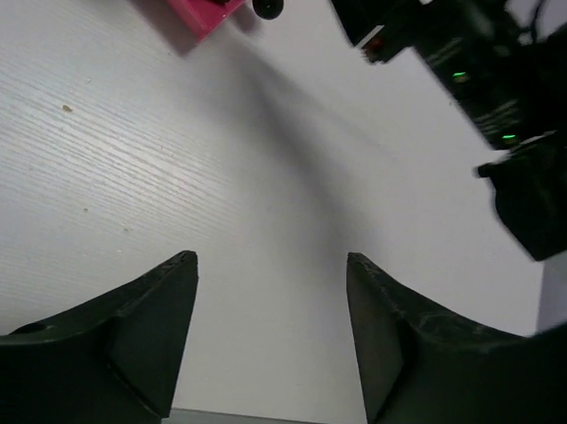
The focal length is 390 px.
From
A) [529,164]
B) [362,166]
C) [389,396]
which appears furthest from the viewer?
[362,166]

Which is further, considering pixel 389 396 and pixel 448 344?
pixel 389 396

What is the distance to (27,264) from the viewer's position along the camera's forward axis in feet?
0.917

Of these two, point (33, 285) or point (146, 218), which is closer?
point (33, 285)

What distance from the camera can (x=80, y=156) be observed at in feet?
0.993

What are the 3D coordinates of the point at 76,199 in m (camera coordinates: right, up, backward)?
(-0.162, 0.010, -0.299)

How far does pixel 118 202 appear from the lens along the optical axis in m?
0.317

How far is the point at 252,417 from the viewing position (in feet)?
1.238

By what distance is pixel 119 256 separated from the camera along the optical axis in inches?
12.42

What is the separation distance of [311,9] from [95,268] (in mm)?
361

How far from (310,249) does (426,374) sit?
36.3 centimetres

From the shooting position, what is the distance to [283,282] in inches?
15.96

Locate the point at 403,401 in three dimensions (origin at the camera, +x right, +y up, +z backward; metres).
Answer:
(0.024, -0.039, -0.077)

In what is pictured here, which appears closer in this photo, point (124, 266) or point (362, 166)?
point (124, 266)

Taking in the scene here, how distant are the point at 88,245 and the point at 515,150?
0.325m

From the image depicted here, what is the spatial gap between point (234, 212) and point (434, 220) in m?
0.323

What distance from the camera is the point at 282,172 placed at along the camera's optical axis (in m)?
0.411

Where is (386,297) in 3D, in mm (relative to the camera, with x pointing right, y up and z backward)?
(26, -21, -96)

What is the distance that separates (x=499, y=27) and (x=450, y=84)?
4.3cm

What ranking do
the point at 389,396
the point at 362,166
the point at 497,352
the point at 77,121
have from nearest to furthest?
the point at 497,352 < the point at 389,396 < the point at 77,121 < the point at 362,166

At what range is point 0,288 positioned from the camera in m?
0.270

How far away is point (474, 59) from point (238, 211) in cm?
23.4

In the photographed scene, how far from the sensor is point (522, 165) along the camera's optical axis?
252 mm
